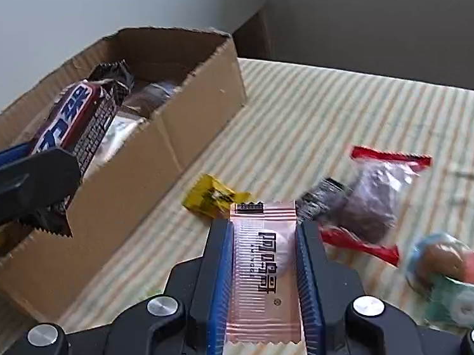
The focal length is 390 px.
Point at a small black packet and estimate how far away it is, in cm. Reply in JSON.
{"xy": [320, 194], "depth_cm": 24.4}
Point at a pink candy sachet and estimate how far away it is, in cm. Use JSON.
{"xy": [263, 270], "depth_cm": 11.5}
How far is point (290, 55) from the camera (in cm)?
91.8
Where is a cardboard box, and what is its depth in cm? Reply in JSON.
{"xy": [156, 163], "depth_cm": 25.7}
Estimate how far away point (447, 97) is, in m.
0.299
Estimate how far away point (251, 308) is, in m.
0.108
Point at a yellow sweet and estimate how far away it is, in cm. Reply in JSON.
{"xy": [212, 194], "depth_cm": 26.1}
